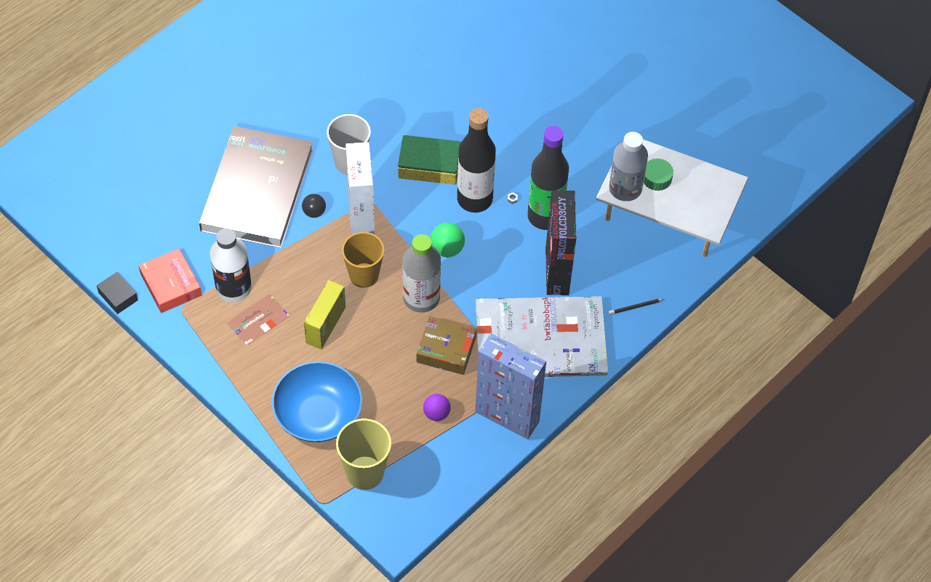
the ball at (448, 239) camera range: 3.21 m
point (368, 233) depth: 3.18 m
measured depth of the bowl at (316, 401): 3.10 m
more remote of point (909, 557) and the box at (324, 314): point (909, 557)
point (412, 283) depth (from camera): 3.13 m
measured depth of point (483, 275): 3.24 m
line length the box at (324, 314) to point (764, 122): 0.86 m
